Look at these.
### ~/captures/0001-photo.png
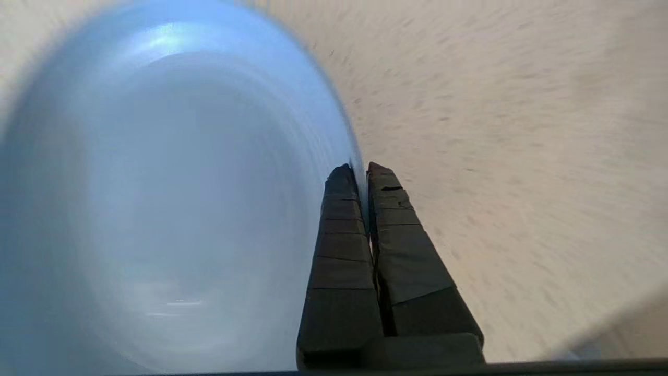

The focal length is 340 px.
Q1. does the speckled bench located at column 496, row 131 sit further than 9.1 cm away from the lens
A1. Yes

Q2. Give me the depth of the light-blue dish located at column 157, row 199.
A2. 20.7 cm

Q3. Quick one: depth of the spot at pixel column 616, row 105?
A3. 21.8 cm

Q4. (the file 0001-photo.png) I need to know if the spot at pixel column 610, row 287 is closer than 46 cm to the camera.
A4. Yes

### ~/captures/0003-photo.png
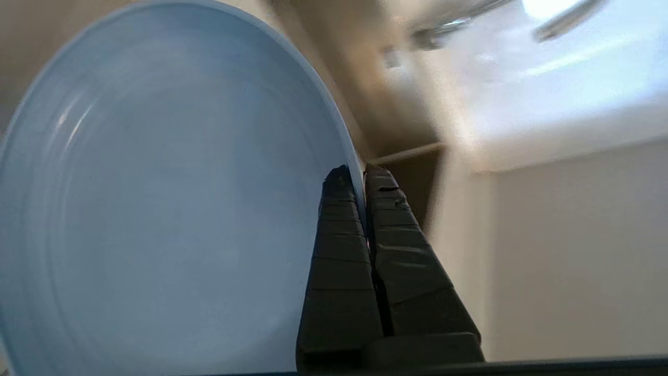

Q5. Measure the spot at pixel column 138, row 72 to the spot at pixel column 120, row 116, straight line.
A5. 2.8 cm

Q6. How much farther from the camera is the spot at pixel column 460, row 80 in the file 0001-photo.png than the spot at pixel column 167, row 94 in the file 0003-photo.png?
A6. 3.1 cm

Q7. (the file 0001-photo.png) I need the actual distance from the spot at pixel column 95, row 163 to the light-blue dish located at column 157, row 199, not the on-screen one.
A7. 4.8 cm

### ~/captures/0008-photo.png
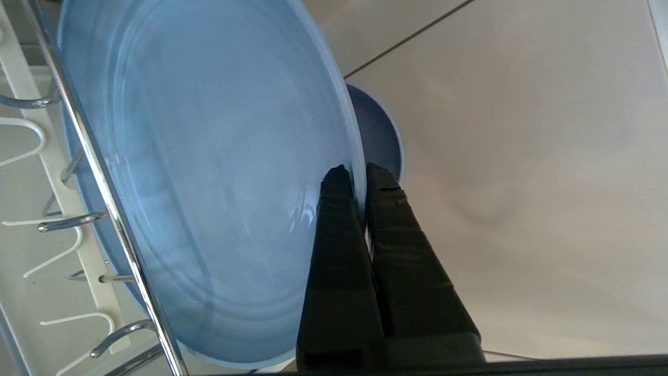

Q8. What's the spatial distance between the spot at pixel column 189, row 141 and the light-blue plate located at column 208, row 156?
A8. 1.6 cm

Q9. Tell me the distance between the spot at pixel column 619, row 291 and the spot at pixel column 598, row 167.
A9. 9.5 cm

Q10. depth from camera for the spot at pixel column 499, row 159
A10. 28.8 cm

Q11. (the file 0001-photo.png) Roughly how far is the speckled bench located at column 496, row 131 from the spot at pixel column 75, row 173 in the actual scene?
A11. 26.7 cm

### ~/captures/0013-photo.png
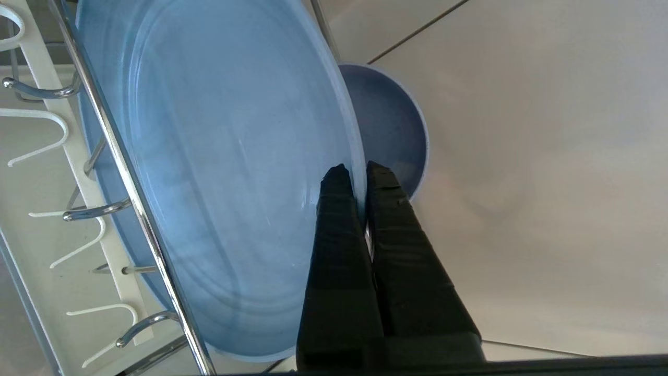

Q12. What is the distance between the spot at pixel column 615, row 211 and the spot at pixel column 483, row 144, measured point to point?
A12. 10.7 cm

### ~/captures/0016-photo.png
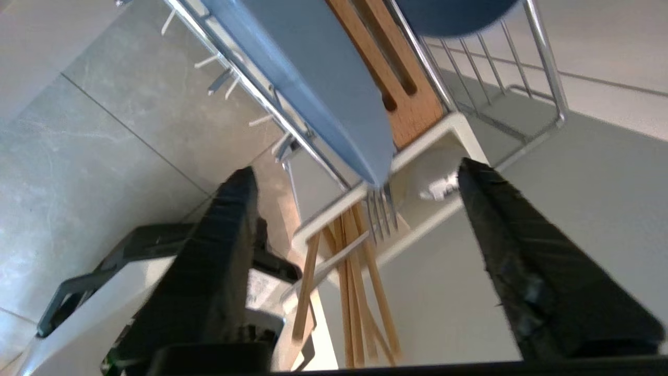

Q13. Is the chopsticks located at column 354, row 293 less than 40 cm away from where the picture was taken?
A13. Yes

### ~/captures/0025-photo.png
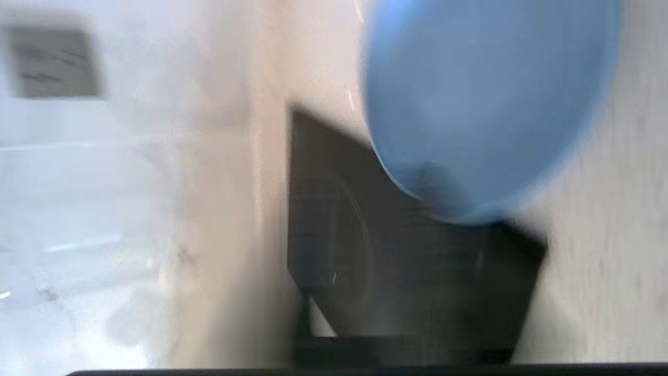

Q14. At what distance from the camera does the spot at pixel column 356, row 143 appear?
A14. 39.8 cm

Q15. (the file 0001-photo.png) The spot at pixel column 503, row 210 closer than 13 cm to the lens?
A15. No

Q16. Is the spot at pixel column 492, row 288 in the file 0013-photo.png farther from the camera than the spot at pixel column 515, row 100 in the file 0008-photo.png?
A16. Yes

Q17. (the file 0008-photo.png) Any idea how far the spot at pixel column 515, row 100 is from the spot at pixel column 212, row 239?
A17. 24.7 cm

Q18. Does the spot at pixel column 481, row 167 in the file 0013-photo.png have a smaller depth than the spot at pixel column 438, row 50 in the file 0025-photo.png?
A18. No

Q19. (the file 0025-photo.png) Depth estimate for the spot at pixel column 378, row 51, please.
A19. 29.7 cm

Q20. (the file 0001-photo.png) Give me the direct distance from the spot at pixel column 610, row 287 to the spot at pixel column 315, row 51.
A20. 23.0 cm

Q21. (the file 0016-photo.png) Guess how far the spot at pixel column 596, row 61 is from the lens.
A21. 34.5 cm

